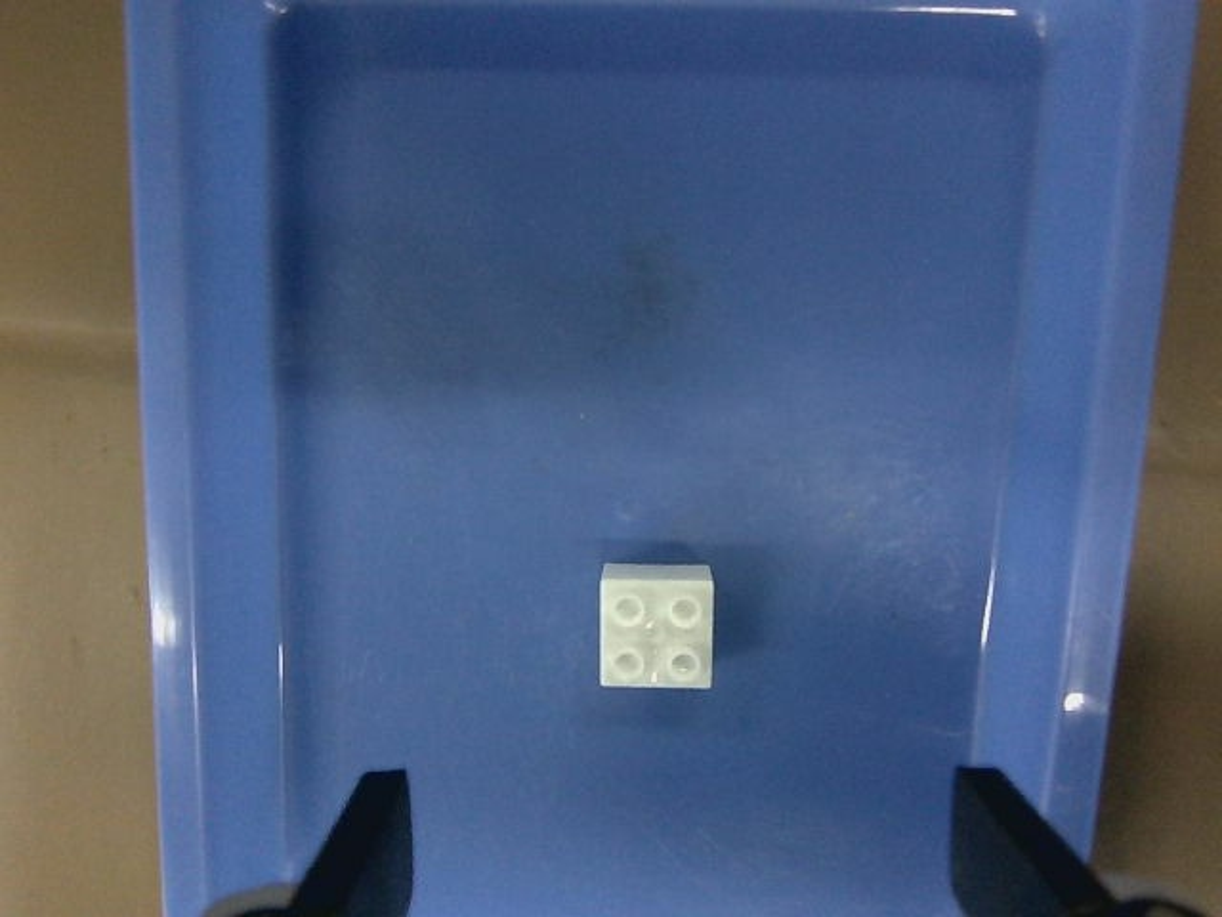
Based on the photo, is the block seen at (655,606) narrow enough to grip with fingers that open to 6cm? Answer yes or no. yes
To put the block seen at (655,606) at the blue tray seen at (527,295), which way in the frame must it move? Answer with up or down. up
